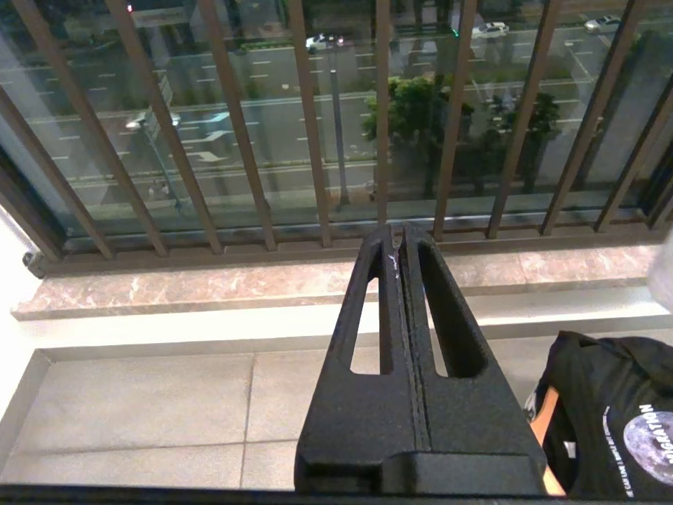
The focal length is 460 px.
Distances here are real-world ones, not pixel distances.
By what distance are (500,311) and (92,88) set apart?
97.0 cm

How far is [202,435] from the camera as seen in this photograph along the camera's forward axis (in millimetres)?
1111

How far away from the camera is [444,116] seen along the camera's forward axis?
0.801 m

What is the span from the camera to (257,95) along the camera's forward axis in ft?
2.514

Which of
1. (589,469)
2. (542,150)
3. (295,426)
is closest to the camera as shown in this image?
(589,469)

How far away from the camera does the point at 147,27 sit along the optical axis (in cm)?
68.0

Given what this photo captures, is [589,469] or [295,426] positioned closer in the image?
[589,469]

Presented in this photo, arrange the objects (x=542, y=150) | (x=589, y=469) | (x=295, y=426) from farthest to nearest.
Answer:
(x=295, y=426), (x=542, y=150), (x=589, y=469)

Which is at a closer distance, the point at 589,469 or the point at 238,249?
the point at 589,469

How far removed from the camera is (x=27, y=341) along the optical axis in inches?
46.80

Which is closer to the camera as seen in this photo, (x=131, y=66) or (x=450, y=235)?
(x=131, y=66)

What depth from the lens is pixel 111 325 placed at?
1162 mm

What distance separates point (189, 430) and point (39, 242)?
0.547 metres

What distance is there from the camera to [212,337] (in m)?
1.186

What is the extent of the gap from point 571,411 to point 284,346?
0.710 m

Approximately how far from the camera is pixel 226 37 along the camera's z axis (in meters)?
0.690

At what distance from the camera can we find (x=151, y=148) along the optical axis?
33.51 inches

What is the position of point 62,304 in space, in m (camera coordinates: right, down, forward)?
(-0.616, 0.116, 1.048)

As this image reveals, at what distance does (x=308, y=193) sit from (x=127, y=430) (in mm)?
748

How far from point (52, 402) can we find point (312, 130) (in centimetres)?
99.7

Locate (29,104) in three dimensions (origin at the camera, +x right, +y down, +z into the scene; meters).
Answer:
(-0.518, -0.250, 0.790)

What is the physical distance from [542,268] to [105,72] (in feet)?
3.038

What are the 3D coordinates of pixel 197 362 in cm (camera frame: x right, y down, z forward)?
(-36.9, 29.4, 122.6)
